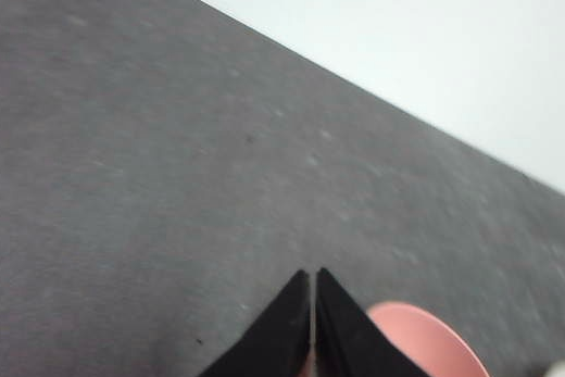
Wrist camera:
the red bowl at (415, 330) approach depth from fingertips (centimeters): 19.7
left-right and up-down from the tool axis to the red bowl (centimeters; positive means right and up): (+7.5, -17.4)
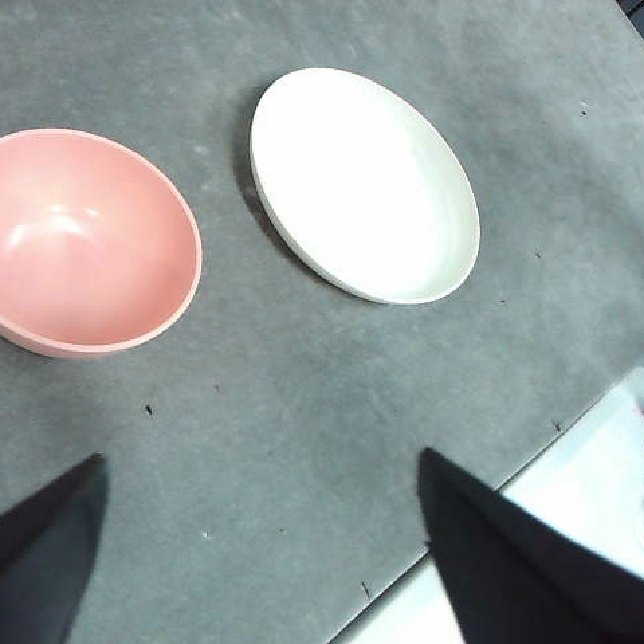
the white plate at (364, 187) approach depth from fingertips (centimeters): 37.8
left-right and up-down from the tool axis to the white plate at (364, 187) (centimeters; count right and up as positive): (+7.6, +0.4)
